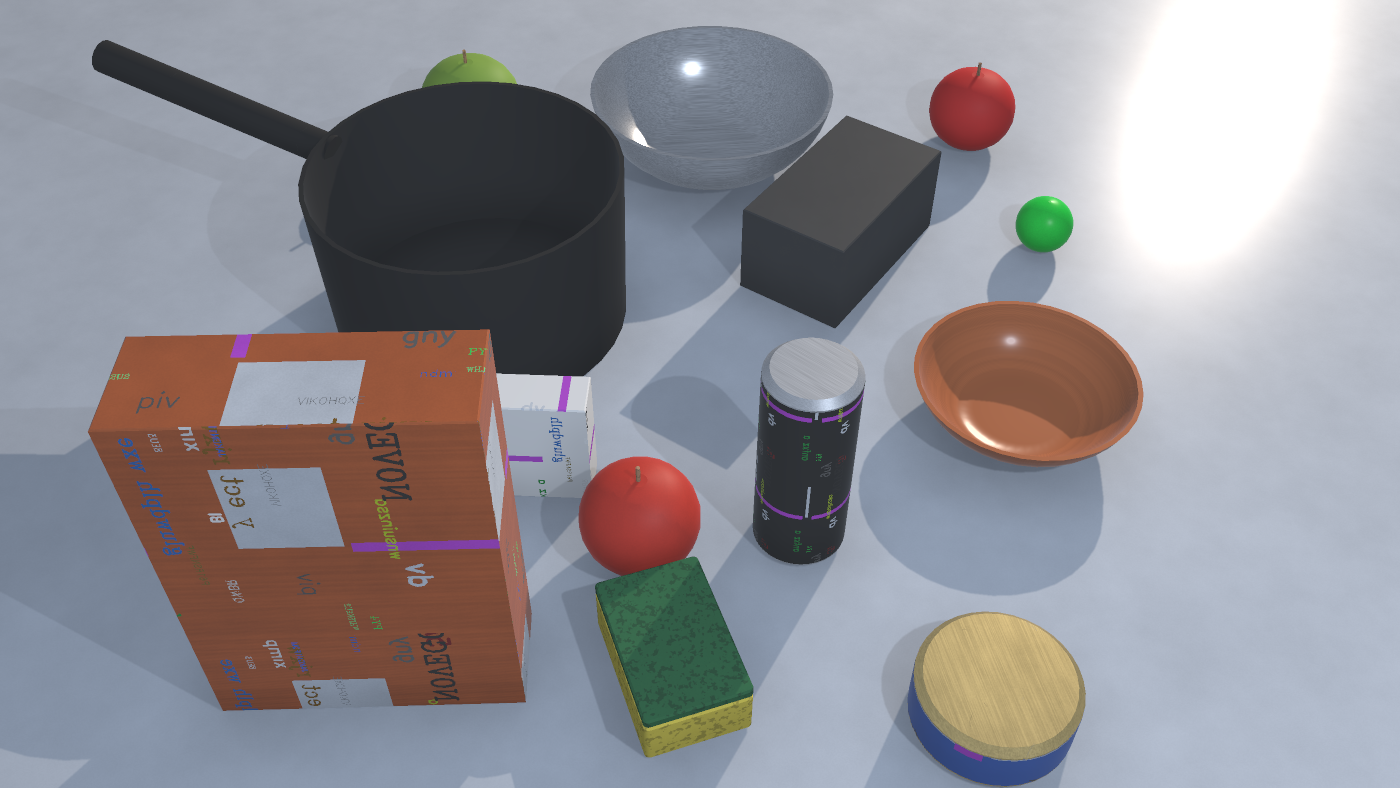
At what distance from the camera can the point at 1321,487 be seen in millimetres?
787

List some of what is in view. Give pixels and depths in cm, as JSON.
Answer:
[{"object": "bowl", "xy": [1027, 383], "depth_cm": 84.1}, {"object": "ball", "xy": [1044, 224], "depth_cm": 91.1}]

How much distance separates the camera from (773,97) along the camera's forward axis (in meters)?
1.037

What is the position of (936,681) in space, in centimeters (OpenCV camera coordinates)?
(11.7, 14.3, 65.1)

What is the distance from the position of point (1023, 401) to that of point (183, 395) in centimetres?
50.9

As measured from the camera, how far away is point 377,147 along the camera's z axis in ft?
2.885

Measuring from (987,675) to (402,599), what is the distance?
289 mm

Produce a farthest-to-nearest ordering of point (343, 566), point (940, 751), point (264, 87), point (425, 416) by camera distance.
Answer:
point (264, 87) > point (940, 751) > point (343, 566) > point (425, 416)

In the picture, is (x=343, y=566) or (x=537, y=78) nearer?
(x=343, y=566)

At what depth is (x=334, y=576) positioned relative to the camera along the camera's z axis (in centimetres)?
59.8

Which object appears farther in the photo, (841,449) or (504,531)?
(841,449)

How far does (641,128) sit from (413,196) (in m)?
0.198

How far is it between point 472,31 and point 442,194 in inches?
10.86

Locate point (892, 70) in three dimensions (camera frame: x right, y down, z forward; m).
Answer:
(0.162, -0.273, 1.106)

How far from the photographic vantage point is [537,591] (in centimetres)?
73.0

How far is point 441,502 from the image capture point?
1.847 ft

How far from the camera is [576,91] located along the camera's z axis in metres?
1.081

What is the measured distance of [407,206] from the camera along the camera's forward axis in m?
0.924
